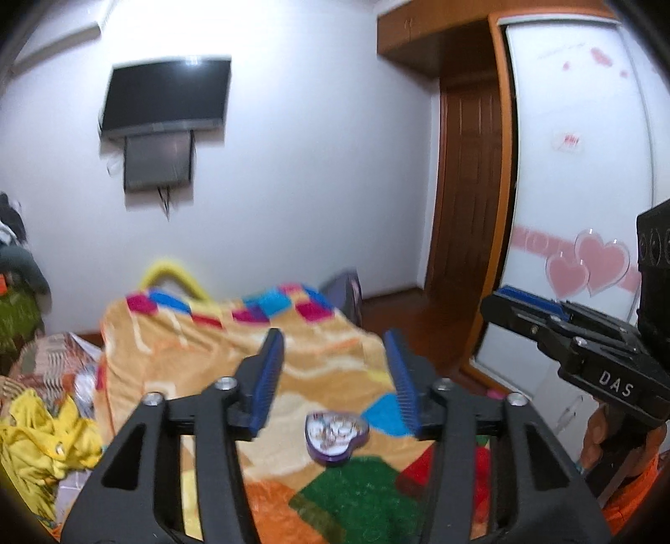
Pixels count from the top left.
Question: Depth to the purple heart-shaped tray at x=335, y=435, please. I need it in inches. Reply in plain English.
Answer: The purple heart-shaped tray at x=335, y=435 is at a depth of 13.3 in.

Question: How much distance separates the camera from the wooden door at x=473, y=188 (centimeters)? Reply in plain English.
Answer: Along the camera's viewing axis, the wooden door at x=473, y=188 is 173.7 cm out.

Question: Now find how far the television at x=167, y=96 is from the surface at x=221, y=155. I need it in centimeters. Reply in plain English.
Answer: The vector from the surface at x=221, y=155 to the television at x=167, y=96 has a length of 49.5 cm.

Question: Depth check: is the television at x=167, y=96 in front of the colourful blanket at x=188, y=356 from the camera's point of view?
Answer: Nope

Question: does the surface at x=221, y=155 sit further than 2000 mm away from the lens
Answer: Nope

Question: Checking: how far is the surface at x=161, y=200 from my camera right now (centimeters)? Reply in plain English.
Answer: The distance between the lens and the surface at x=161, y=200 is 113.0 cm.

